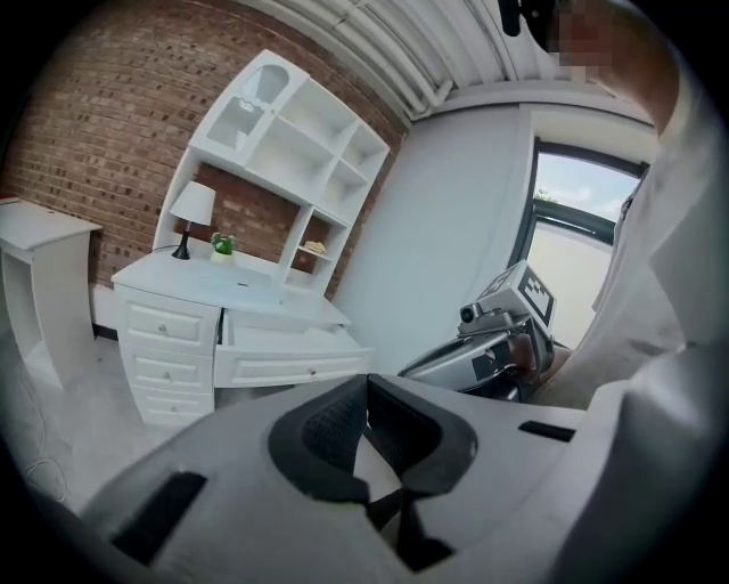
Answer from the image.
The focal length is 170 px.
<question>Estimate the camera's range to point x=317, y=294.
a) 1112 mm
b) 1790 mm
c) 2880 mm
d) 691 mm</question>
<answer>a</answer>
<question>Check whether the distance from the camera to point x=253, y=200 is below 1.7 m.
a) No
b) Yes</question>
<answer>b</answer>
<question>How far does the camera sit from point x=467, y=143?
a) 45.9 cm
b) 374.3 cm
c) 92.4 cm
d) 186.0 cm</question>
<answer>c</answer>
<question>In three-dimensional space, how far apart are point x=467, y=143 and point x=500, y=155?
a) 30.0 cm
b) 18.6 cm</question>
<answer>a</answer>
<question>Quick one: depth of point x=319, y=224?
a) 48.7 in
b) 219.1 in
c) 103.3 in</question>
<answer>a</answer>
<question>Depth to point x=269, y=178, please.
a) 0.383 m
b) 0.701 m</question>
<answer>b</answer>
